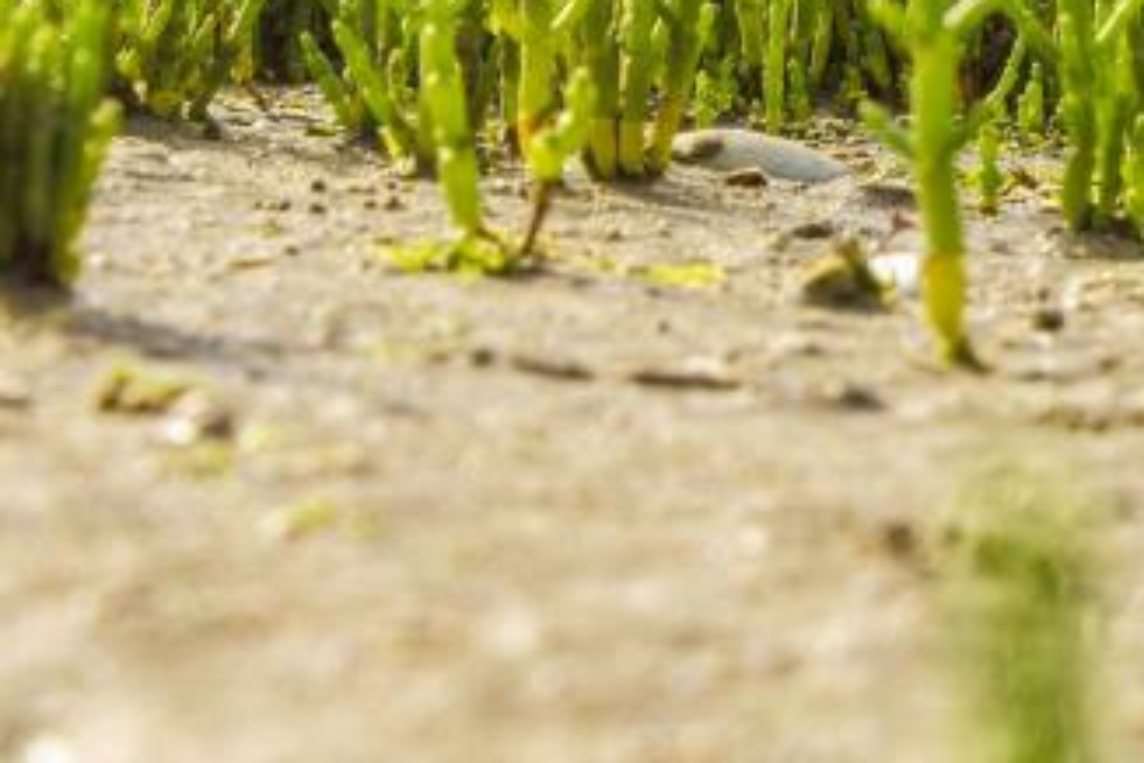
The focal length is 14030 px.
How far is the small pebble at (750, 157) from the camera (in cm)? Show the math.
Opposite edges: (673, 144), (848, 170)
Physical size: about 3.4 cm
Size in pixels = sqrt((848 - 673)^2 + (170 - 144)^2) = 177 px
Depth = focal length * physical size / size in pixels = 14030 * 3.4 / 177 = 269.5 cm
